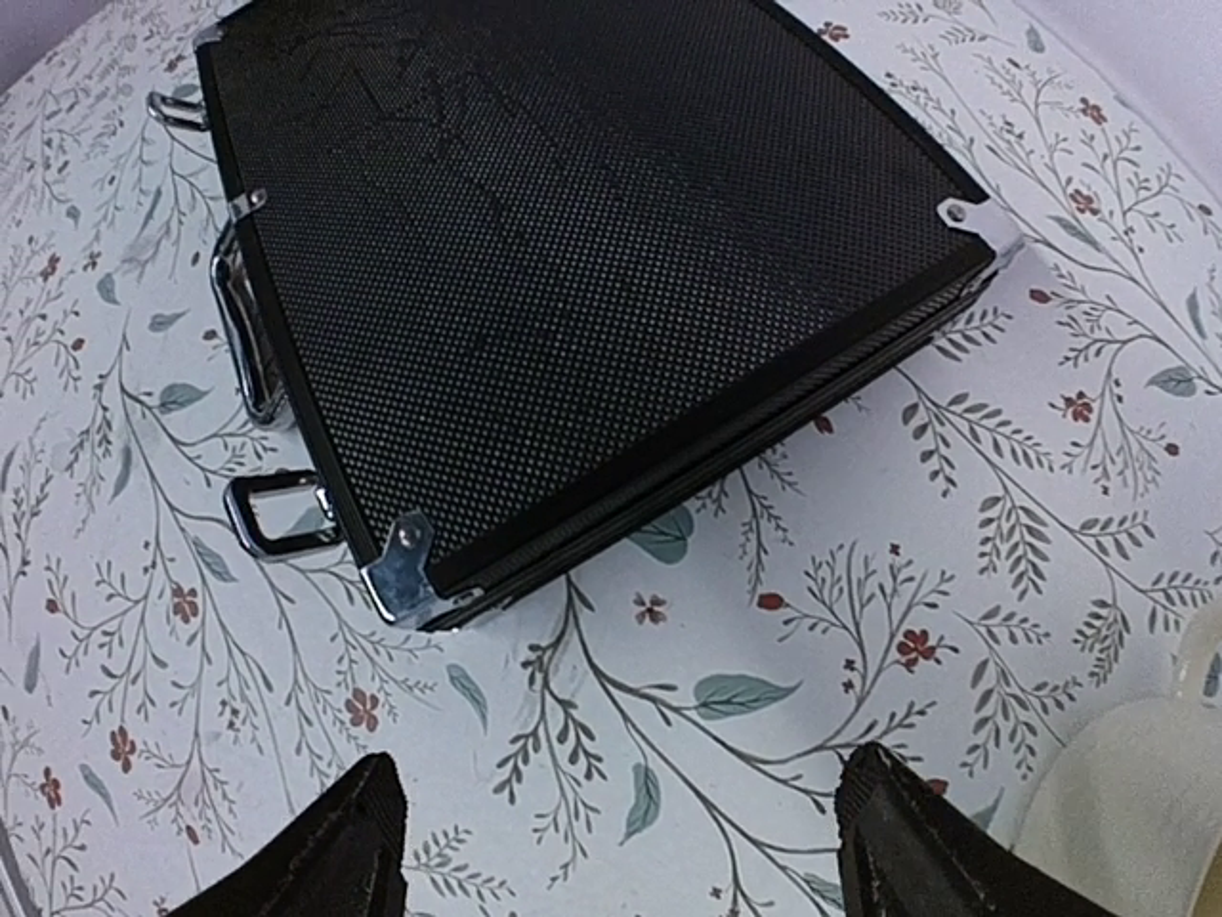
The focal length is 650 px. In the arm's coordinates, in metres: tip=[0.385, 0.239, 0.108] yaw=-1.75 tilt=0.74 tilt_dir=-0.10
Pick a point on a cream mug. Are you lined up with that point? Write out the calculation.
Cream mug: pixel (1121, 826)
Going straight down, the gripper lands at: (646, 720)
Offset right in the image ≈ 0.156 m
Offset up in the image ≈ -0.055 m
Image right, in the arm's axes = (cos(yaw), sin(yaw)) = (cos(-1.75), sin(-1.75)) = (-0.178, -0.984)
Image up, in the arm's axes = (-sin(yaw), cos(yaw)) = (0.984, -0.178)
Move = offset right × image right + offset up × image up = 0.156 × (-0.178, -0.984) + (-0.055) × (0.984, -0.178) = (-0.082, -0.144) m
Target = tip + move = (0.385, 0.239) + (-0.082, -0.144) = (0.303, 0.095) m
Distance to move = √((-0.082)² + (-0.144)²) = 0.166 m
Lined up (within 0.02 m)? 0.166 ≥ 0.02, so no
